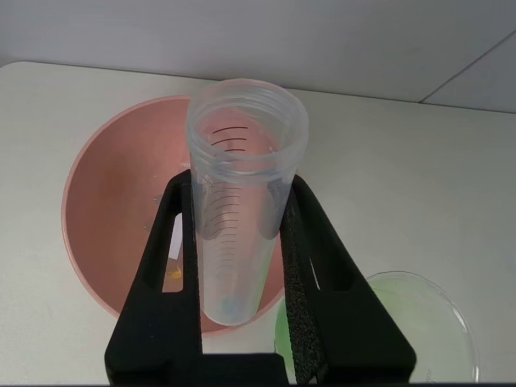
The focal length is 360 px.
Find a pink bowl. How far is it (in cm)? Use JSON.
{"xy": [133, 155], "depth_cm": 25.4}
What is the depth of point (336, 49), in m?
0.28
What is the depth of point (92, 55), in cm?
29.6
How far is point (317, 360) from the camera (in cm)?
6.9
